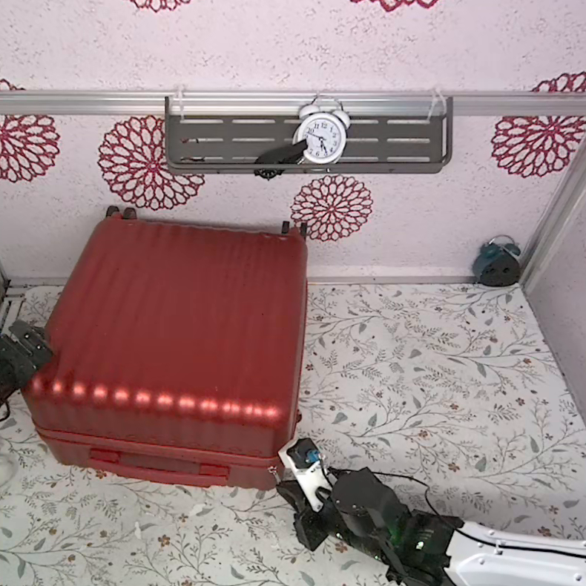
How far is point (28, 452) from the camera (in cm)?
97.4
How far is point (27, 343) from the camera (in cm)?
74.2
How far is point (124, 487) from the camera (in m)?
0.93
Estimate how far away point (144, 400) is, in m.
0.75
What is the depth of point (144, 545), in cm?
87.2
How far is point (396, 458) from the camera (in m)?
0.97
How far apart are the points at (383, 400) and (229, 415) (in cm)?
41.6
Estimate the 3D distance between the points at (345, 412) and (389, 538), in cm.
40.8
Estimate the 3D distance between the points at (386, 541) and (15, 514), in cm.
60.4
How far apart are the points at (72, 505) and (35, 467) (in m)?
0.10
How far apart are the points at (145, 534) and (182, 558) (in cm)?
7.5
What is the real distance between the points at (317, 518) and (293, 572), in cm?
17.0
